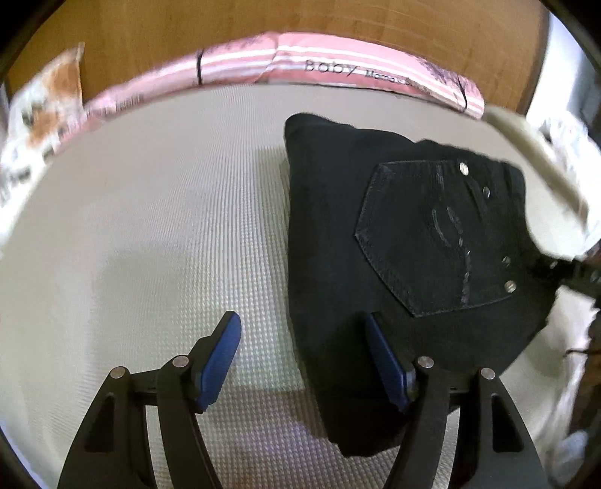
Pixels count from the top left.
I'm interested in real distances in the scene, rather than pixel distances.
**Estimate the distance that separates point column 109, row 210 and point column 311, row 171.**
approximately 21.1 cm

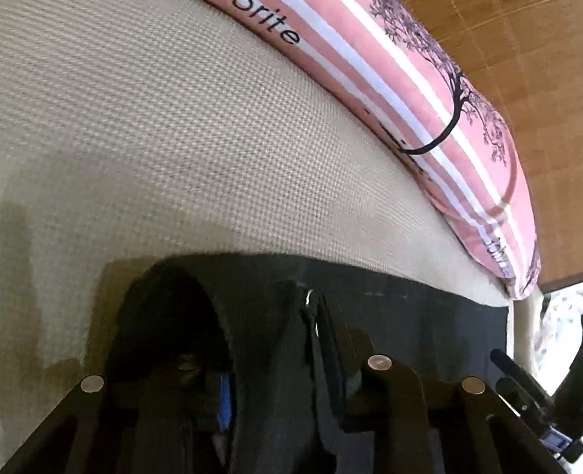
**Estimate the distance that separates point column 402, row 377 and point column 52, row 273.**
approximately 10.7 cm

